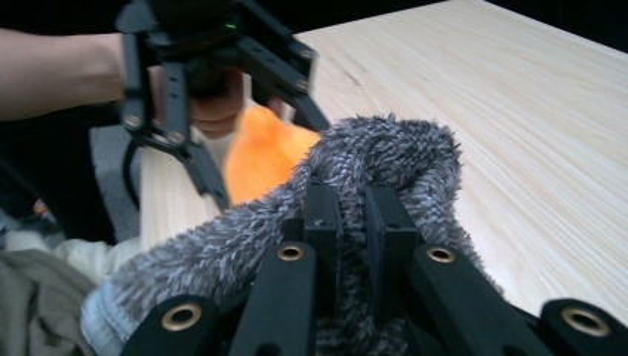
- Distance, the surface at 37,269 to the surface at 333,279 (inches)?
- 14.2 in
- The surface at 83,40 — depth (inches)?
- 10.7 in
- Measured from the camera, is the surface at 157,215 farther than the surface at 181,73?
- yep
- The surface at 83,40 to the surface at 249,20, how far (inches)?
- 6.9 in
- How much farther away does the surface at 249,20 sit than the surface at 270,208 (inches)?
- 4.1 in
